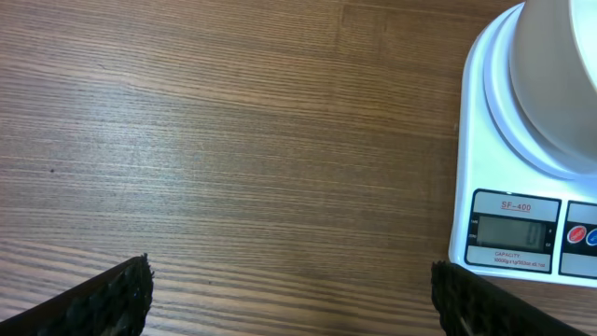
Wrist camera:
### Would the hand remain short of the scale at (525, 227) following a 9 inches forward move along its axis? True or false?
false

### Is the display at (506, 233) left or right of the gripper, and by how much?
15.1 centimetres right

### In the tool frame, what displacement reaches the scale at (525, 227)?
16.5 centimetres right / 6.2 centimetres down / 10.6 centimetres forward

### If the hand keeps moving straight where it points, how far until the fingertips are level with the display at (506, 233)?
10.4 centimetres

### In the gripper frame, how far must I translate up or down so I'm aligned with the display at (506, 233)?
6.5 centimetres down

